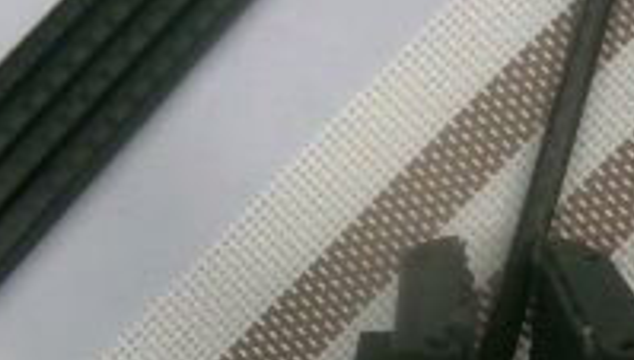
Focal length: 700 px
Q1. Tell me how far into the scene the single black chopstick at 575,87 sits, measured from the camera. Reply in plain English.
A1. The distance between the lens and the single black chopstick at 575,87 is 10.8 cm.

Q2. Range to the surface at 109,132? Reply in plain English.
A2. The camera's distance to the surface at 109,132 comes out to 12.2 cm.

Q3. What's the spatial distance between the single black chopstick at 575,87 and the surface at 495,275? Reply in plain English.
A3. The actual distance between the single black chopstick at 575,87 and the surface at 495,275 is close to 3.3 cm.

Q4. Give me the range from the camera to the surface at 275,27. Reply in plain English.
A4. Along the camera's viewing axis, the surface at 275,27 is 12.2 cm out.

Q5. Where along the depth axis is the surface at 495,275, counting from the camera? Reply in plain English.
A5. The surface at 495,275 sits 10.1 cm from the camera.

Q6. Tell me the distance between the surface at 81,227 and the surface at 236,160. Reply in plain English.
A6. The Euclidean distance from the surface at 81,227 to the surface at 236,160 measures 2.9 cm.

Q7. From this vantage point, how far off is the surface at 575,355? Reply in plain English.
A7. From the viewpoint of this photo, the surface at 575,355 is 7.0 cm away.

